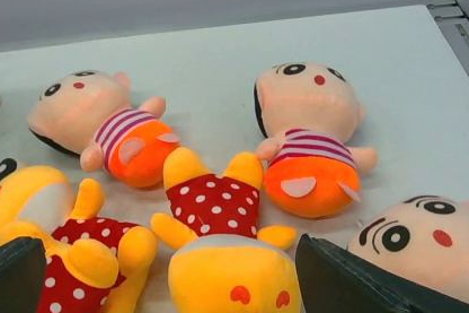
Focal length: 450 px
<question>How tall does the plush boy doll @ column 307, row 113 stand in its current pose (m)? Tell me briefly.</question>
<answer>Its top is 0.092 meters up.</answer>
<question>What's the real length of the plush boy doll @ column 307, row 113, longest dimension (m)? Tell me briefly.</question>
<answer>Looks like 0.158 meters.</answer>
